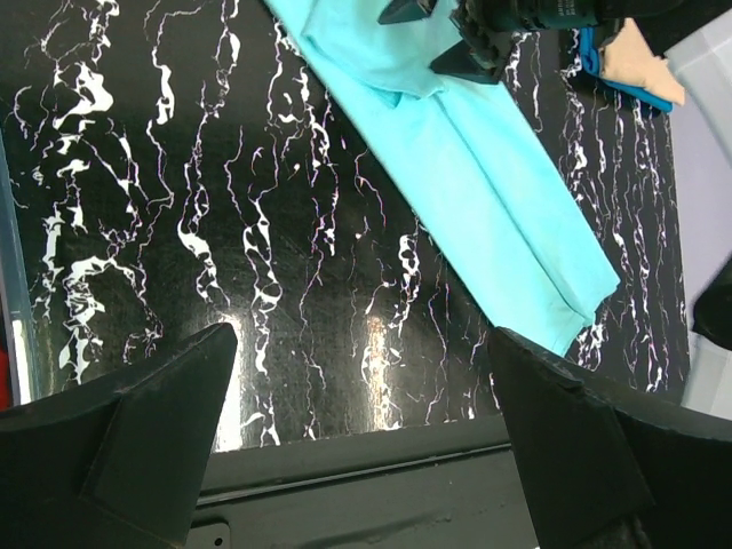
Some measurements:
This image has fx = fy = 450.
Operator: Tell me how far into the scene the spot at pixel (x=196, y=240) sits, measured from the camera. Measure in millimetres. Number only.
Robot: 377
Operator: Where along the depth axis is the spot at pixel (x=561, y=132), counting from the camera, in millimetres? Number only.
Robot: 628
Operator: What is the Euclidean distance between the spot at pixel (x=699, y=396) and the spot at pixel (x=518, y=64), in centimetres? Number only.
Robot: 45.3
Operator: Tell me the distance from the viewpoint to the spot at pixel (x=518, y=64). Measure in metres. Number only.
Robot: 0.598
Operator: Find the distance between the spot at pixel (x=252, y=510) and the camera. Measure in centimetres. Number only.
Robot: 37.9
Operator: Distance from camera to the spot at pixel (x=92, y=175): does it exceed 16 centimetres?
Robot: yes
